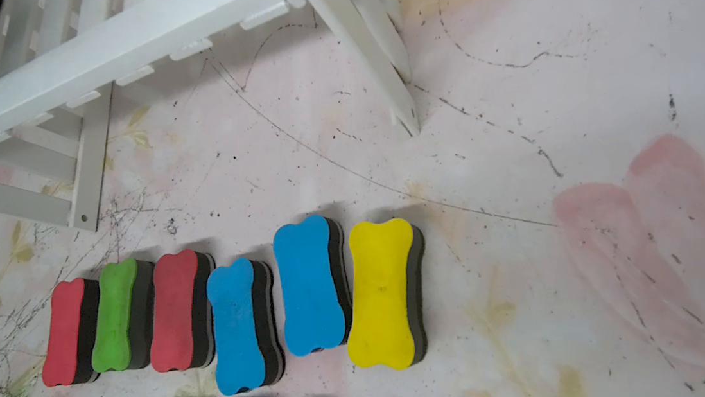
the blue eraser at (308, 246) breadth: 39 mm.
